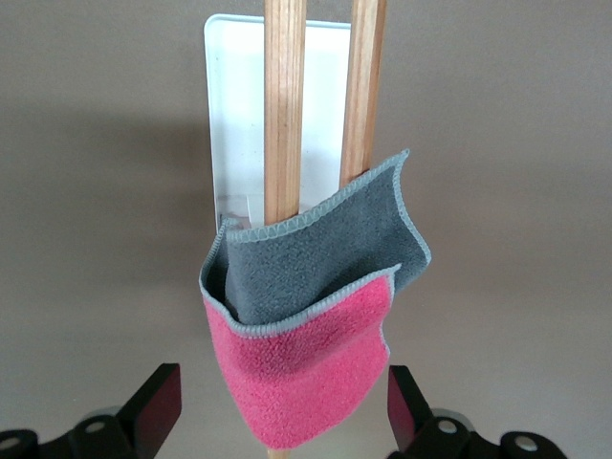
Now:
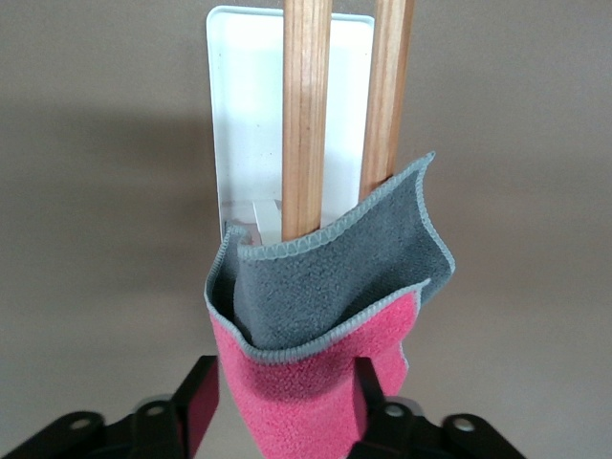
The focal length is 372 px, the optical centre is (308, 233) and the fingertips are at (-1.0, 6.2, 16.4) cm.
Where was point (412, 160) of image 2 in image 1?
[388, 156]
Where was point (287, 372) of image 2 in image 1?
[267, 344]
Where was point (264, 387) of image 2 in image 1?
[247, 359]
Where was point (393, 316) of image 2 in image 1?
[367, 299]
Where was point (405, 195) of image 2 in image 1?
[382, 189]
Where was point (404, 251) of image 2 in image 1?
[381, 240]
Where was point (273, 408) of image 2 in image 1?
[256, 379]
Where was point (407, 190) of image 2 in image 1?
[384, 184]
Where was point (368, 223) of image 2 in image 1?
[344, 212]
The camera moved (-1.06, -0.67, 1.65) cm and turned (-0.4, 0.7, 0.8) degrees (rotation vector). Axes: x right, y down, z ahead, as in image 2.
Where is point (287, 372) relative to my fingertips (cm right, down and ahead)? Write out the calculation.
Match in image 1: (267, 344)
Lens distortion: small
Corrected for the turn = (267, 344) rotated by (0.4, -0.7, -0.8) degrees = (264, 342)
Shift in y = 342 − 372 = -30 px
Pixels from centre = 342 − 233 = 109 px
Depth = (focal length × move down − pixels from centre × move ahead) ÷ shift = (372 × (-0.67) − 109 × 1.65) ÷ (-30) = (-249.24 − 179.85) ÷ (-30) = -429.09 ÷ (-30) = 14.3 cm
Right of the camera = (x − centre x) × depth ÷ focal length = (287 − 308) × 14.3 ÷ 372 = -0.8 cm
Down from the camera = (y − centre y) × depth ÷ focal length = (372 − 233) × 14.3 ÷ 372 = 5.3 cm
Offset = (right, down, depth) − fingertips = (-0.8, 5.3, 14.3) − (-1.0, 6.2, 16.4) = (0.2, -0.9, -2.1) cm
Would the fingertips close on that exact spot? maybe
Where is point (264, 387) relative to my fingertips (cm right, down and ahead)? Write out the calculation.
Match in image 1: (247, 359)
Lens distortion: small
Corrected for the turn = (247, 359) rotated by (0.4, -0.7, -0.8) degrees = (244, 357)
Shift in y = 357 − 387 = -30 px
Pixels from centre = 357 − 233 = 124 px
Depth = (focal length × move down − pixels from centre × move ahead) ÷ shift = (372 × (-0.67) − 124 × 1.65) ÷ (-30) = (-249.24 − 204.6) ÷ (-30) = -453.84 ÷ (-30) = 15.1 cm
Right of the camera = (x − centre x) × depth ÷ focal length = (264 − 308) × 15.1 ÷ 372 = -1.8 cm
Down from the camera = (y − centre y) × depth ÷ focal length = (387 − 233) × 15.1 ÷ 372 = 6.3 cm
Offset = (right, down, depth) − fingertips = (-1.8, 6.3, 15.1) − (-1.0, 6.2, 16.4) = (-0.8, 0.1, -1.3) cm
Would the fingertips close on that exact spot? yes
